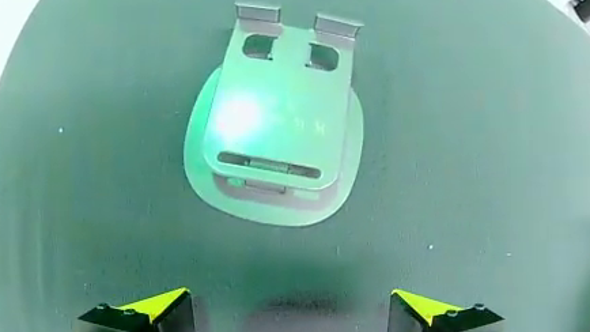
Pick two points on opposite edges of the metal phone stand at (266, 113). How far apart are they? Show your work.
True size ≈ 8.3 cm
Edge pixels: (196, 102), (364, 130)
Apparent size = √((364 − 196)² + (130 − 102)²) = 170 px
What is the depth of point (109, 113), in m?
0.127
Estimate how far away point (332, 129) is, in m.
0.116
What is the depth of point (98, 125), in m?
0.126
